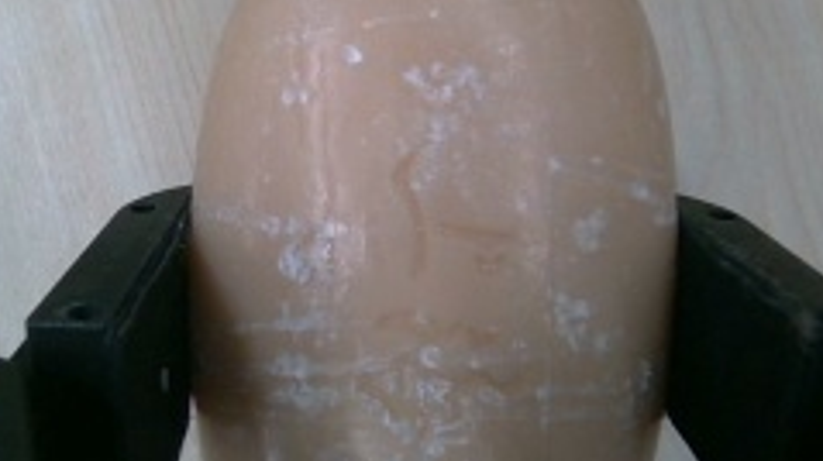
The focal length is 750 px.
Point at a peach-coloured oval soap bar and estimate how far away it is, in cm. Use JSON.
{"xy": [432, 235], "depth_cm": 6.9}
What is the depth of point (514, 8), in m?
0.072
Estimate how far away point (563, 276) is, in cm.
7.0
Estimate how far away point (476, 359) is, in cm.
6.8
